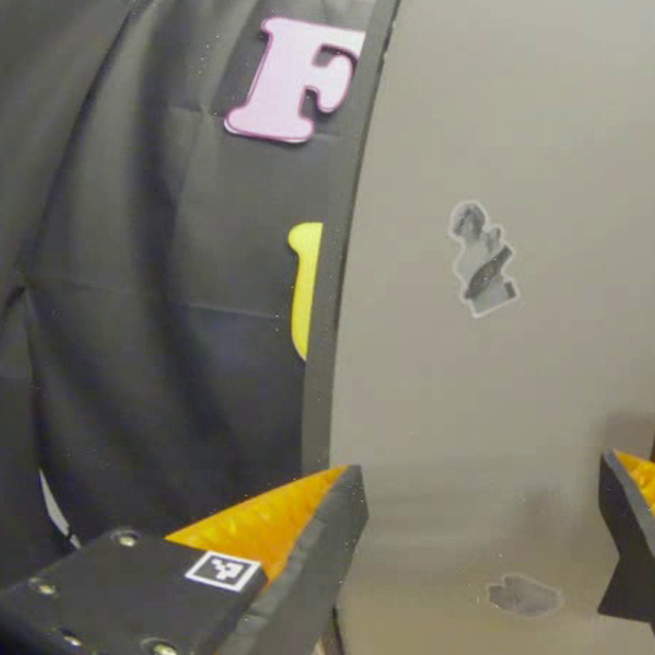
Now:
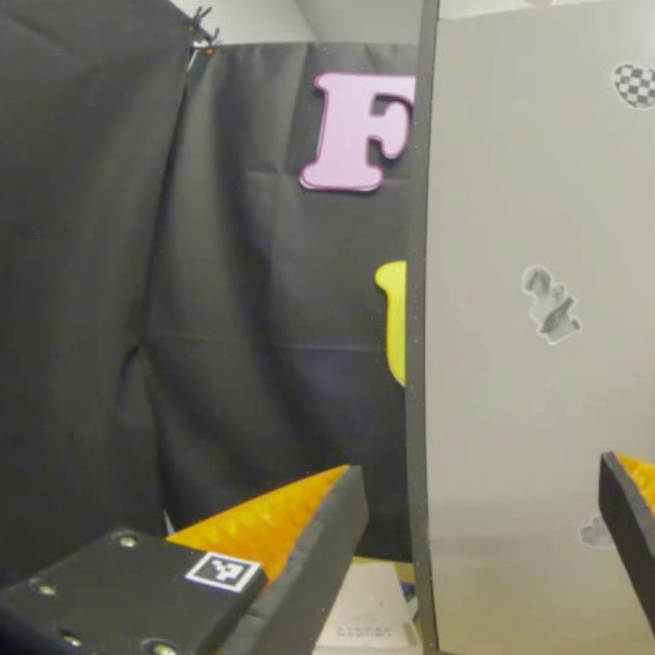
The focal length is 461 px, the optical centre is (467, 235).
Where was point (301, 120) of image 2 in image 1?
[238, 61]
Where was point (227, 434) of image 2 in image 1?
[109, 397]
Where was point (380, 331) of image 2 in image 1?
[287, 297]
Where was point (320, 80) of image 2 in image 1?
[267, 23]
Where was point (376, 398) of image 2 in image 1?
[274, 372]
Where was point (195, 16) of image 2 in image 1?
out of view
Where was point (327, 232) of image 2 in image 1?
[244, 182]
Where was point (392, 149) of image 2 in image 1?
[329, 102]
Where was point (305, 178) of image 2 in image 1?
[231, 121]
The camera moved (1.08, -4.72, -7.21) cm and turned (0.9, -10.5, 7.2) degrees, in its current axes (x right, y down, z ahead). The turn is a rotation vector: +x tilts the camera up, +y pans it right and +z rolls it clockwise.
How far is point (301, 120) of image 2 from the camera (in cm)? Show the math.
Match in image 1: (238, 61)
Lens distortion: too large to triangulate
Depth ≈ 97.5 cm
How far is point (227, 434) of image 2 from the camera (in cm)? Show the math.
Match in image 1: (109, 397)
Lens distortion: too large to triangulate
Depth ≈ 75.7 cm
